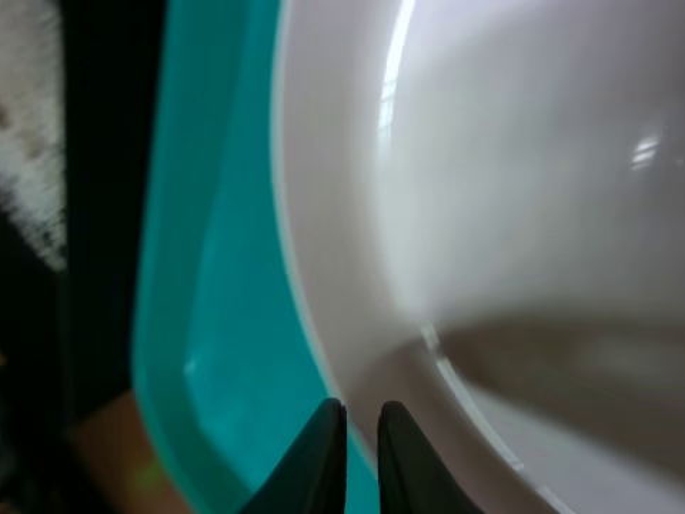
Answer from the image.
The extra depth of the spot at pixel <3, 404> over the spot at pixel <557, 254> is 256 mm.
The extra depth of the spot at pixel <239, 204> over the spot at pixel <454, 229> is 42 mm.
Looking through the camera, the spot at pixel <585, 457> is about 92 mm away.
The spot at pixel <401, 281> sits 107 mm from the camera.
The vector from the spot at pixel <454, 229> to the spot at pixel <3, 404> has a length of 381 mm.
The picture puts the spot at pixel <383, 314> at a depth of 109 mm.
